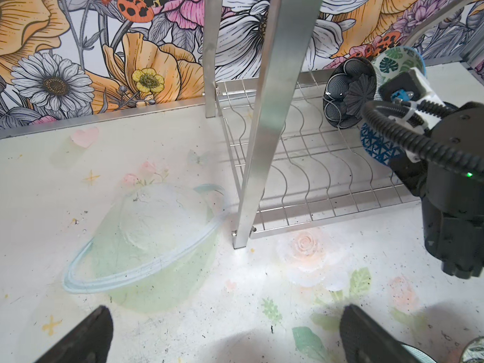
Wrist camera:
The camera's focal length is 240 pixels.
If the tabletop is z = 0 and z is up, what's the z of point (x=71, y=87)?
Relative to the tabletop, the height of point (x=71, y=87) is 0.048 m.
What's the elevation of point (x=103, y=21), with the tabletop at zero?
Relative to the tabletop, the height of point (x=103, y=21) is 0.153 m.
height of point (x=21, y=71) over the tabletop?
Relative to the tabletop, the height of point (x=21, y=71) is 0.092 m.
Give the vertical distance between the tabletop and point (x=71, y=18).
Point (x=71, y=18) is 0.161 m above the tabletop.
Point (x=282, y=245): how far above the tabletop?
Point (x=282, y=245) is 0.000 m above the tabletop.
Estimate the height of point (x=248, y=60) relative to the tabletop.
Measured up from the tabletop, point (x=248, y=60) is at 0.052 m.
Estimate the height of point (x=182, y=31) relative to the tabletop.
Measured up from the tabletop, point (x=182, y=31) is at 0.124 m.
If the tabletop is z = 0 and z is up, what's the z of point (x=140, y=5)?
Point (x=140, y=5) is 0.169 m above the tabletop.
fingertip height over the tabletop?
The fingertips are 0.268 m off the tabletop.
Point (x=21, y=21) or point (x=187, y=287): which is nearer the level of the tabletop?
Of point (x=21, y=21) and point (x=187, y=287), point (x=187, y=287) is lower.
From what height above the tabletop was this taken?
The camera is 0.375 m above the tabletop.
